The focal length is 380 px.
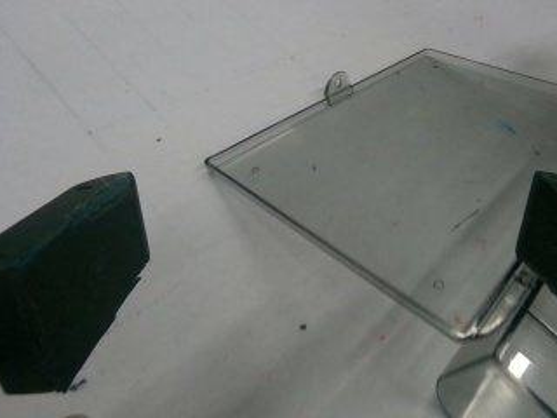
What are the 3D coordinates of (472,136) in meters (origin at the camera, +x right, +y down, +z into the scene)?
(0.115, -0.043, 0.213)

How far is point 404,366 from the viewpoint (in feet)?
0.441

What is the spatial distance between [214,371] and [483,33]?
1.024 feet

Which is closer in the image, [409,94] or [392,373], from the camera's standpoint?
[392,373]

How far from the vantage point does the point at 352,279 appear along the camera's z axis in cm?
15.2

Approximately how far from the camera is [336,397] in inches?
4.97

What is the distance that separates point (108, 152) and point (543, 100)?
0.276 metres

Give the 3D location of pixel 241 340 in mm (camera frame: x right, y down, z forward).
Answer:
(-13, 46, 133)

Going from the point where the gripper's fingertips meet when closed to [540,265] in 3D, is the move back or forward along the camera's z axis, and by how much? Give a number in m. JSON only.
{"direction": "back", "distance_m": 0.033}

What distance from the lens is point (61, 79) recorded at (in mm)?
191

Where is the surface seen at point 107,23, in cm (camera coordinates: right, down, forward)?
(-9.5, -10.4, 22.0)

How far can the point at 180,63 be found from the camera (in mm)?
210

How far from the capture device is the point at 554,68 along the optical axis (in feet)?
0.903

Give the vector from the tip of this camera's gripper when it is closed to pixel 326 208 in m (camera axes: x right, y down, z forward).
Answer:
(0.007, 0.004, 0.063)

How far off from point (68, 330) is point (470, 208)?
6.97 inches

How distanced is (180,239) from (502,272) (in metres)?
0.141

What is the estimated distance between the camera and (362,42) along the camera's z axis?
25.1cm

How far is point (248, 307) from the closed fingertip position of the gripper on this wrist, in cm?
5.8

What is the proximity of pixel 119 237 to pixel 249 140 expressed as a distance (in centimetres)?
11.8

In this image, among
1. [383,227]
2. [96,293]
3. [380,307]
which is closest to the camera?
[96,293]

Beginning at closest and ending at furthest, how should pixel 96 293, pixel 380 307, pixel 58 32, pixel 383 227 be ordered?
pixel 96 293 → pixel 380 307 → pixel 383 227 → pixel 58 32

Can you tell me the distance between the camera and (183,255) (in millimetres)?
148

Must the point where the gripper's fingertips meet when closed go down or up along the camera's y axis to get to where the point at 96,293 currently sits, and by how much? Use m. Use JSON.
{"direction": "down", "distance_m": 0.020}

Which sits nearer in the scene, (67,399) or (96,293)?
(96,293)

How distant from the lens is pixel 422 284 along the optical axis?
0.154 meters

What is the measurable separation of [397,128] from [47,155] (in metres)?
0.169

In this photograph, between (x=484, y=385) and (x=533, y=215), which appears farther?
(x=484, y=385)
